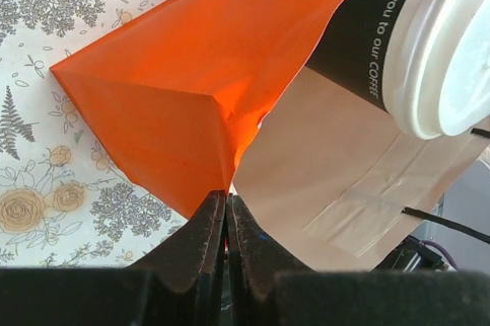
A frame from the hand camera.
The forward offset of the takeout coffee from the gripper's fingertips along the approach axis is 6.1 centimetres.
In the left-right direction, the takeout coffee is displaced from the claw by 8.0 centimetres to the right.
